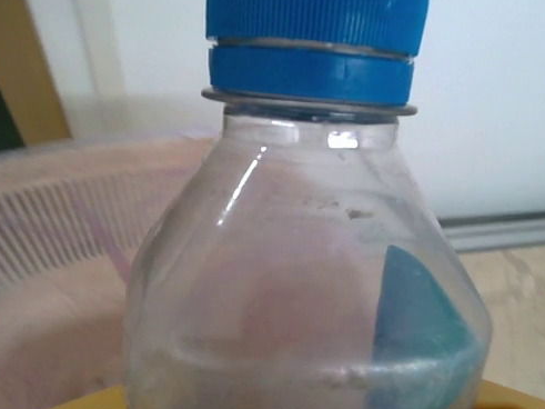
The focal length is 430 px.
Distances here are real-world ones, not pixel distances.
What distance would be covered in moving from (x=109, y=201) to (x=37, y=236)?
53 mm

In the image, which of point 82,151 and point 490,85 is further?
point 490,85

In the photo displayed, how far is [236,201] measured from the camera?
65 mm

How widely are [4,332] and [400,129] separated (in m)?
0.463

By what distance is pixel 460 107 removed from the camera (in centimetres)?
53.1

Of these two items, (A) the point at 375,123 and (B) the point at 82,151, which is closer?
(A) the point at 375,123

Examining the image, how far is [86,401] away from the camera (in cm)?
7.4

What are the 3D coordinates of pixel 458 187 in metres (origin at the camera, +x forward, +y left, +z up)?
(0.661, -0.289, 0.026)

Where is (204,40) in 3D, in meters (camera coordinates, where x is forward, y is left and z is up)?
(0.416, 0.064, 0.154)

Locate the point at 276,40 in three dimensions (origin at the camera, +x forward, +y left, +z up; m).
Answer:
(0.061, -0.001, 0.023)

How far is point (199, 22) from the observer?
0.401m

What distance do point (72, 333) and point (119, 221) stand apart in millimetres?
140

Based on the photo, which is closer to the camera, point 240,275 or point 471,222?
point 240,275

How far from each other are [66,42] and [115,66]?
0.150 ft

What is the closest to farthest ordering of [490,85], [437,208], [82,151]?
[82,151] < [490,85] < [437,208]

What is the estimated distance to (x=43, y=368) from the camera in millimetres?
374

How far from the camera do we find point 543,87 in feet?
1.729

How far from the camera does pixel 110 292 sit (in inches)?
14.46

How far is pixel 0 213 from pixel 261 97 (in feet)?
0.832

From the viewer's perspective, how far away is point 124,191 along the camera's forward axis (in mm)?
289

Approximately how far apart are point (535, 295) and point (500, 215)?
0.186m

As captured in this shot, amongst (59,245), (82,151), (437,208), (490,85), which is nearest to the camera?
(82,151)

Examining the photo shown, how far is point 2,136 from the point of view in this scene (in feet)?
5.233
